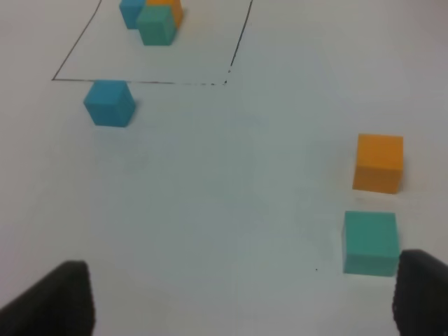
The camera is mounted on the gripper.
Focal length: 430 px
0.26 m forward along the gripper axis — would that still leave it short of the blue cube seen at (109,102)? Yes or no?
yes
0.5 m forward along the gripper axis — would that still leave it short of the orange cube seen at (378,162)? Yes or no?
no
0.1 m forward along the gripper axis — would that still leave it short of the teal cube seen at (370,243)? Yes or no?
yes
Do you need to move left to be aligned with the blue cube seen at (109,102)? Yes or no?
yes
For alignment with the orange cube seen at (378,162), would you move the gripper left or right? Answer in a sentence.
The lateral correction needed for the orange cube seen at (378,162) is to the right.
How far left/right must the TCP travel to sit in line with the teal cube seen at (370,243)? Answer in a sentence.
To line the gripper up with the teal cube seen at (370,243), it needs to move 120 mm to the right.
